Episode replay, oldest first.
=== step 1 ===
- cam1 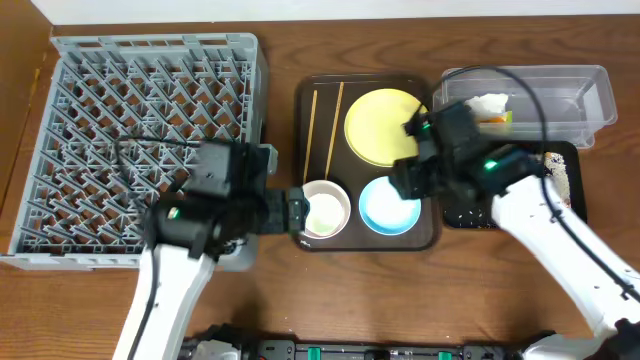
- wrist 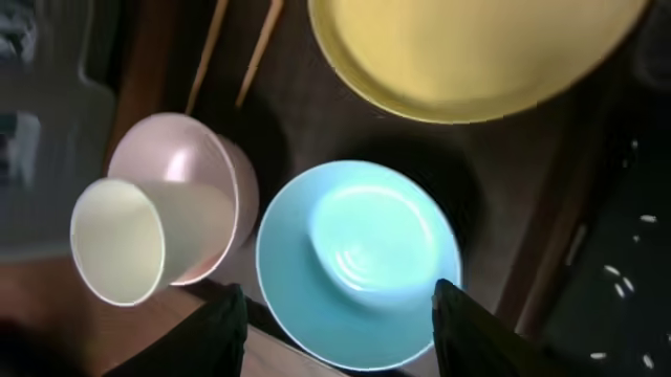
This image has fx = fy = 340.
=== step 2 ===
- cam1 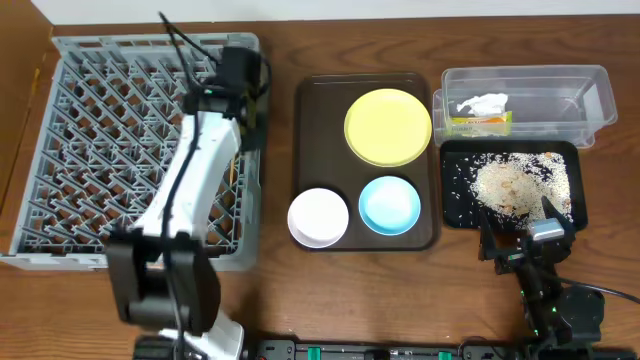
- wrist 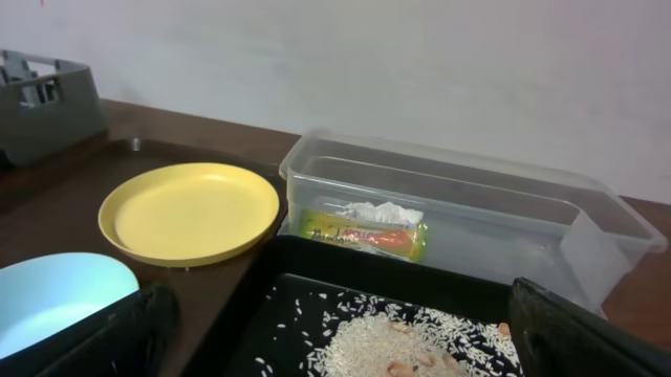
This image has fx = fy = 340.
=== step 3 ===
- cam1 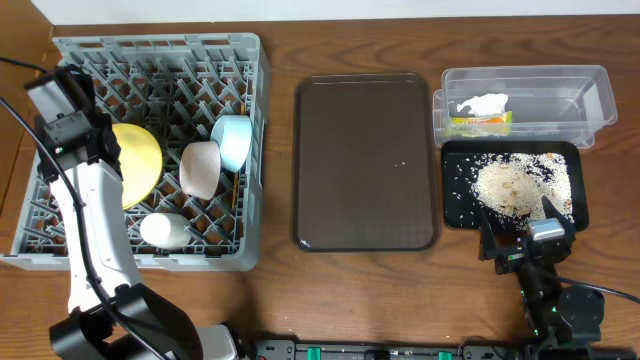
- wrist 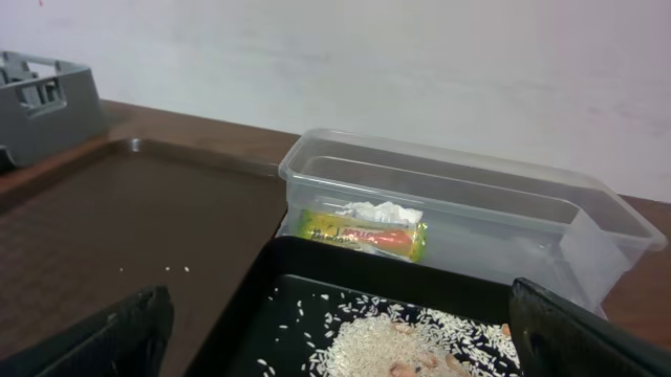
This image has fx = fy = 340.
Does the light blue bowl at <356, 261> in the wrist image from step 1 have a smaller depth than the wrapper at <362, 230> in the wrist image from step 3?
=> yes
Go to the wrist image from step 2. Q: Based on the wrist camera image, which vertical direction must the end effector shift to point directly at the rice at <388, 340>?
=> down
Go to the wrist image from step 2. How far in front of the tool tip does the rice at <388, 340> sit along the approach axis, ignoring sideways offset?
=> around 12.5 centimetres
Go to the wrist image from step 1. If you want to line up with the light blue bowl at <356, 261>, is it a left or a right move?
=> right
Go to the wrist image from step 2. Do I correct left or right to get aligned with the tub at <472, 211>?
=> right
